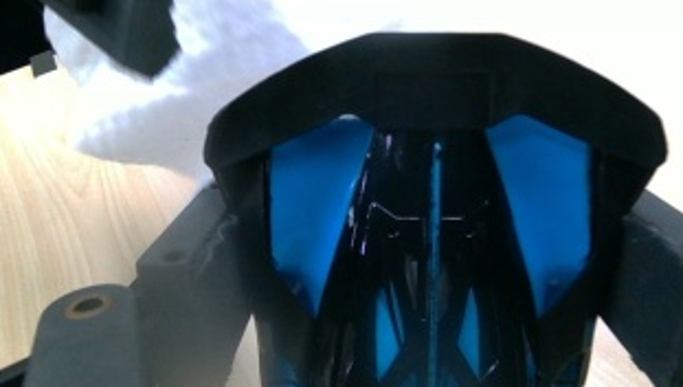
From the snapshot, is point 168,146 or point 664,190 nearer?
point 168,146

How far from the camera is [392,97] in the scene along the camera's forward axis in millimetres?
68

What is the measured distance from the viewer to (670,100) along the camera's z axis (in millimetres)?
275

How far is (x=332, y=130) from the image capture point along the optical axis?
73mm

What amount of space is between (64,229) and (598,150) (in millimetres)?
301

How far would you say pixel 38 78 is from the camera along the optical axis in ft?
1.460

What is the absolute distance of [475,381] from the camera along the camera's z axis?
0.270 ft

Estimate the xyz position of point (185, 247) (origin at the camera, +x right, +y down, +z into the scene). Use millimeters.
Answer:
(-23, 8, 72)

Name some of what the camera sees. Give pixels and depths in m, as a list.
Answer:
- wipe (240, 9): 0.089 m

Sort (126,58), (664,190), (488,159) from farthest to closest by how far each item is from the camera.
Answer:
(664,190)
(126,58)
(488,159)

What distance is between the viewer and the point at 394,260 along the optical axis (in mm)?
80

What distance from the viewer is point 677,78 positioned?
289 mm

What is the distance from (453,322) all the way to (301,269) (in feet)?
0.090

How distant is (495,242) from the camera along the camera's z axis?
3.06 inches

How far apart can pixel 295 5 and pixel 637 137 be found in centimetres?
6.4

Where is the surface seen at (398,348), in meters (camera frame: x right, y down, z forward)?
(0.010, 0.027, 0.083)

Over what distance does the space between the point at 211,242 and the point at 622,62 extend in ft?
1.091

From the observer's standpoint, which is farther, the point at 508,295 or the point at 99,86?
the point at 99,86
